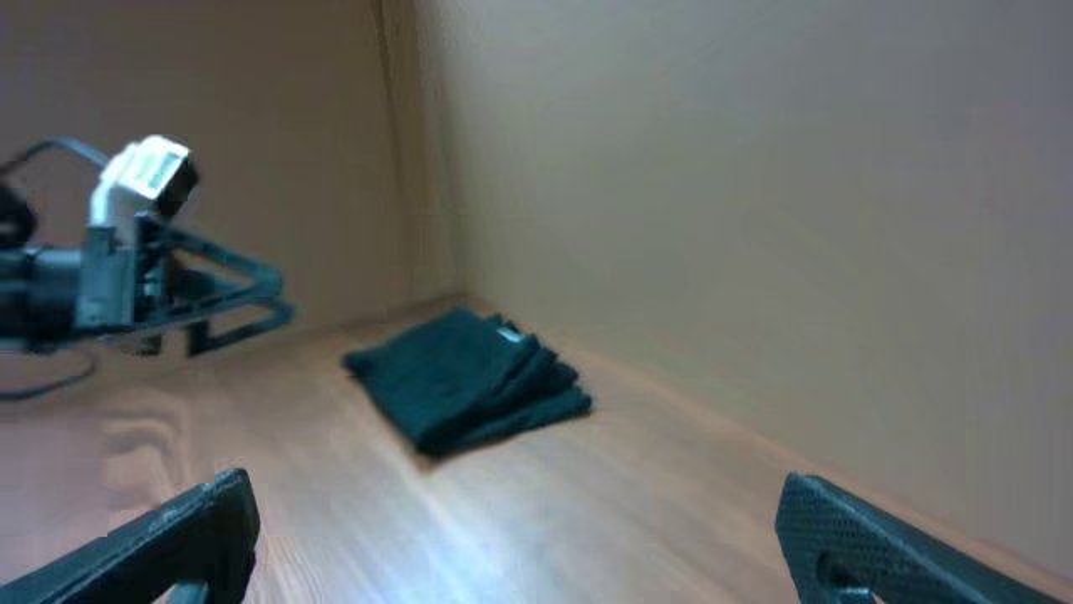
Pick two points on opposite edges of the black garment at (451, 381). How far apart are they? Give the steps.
Actual size ≈ 24.2 cm
Opposite edges: (377, 404), (552, 351)
Size in pixels = √((552 − 377)² + (404 − 351)²) = 183 px
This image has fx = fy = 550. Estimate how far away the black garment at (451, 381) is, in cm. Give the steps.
Distance from the camera = focal length × actual size ÷ size in pixels = 550 × 24.2 ÷ 183 = 72.7 cm
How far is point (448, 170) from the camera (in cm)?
106.8
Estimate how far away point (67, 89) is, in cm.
71.8
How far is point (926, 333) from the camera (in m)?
0.493
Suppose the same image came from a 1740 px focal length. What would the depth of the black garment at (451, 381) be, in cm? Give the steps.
Distance from the camera = focal length × actual size ÷ size in pixels = 1740 × 24.2 ÷ 183 = 230.1 cm
